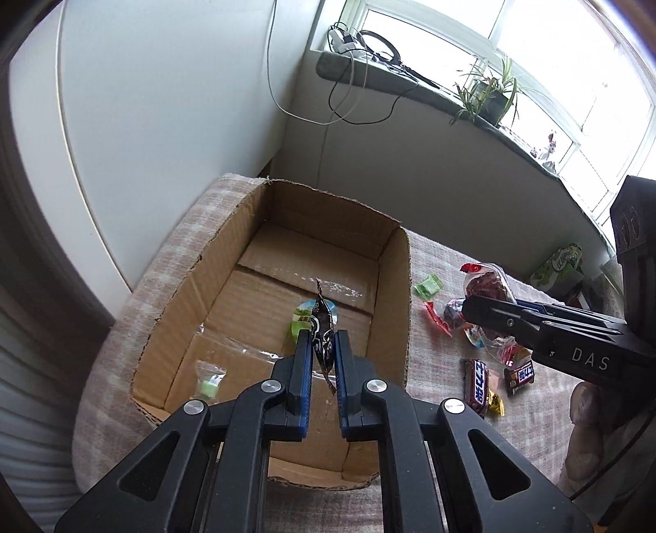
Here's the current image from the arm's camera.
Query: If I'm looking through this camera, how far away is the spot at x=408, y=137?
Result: 58.9 cm
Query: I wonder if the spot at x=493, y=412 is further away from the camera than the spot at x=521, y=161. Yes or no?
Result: no
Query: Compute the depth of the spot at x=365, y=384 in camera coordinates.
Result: 7.8 cm
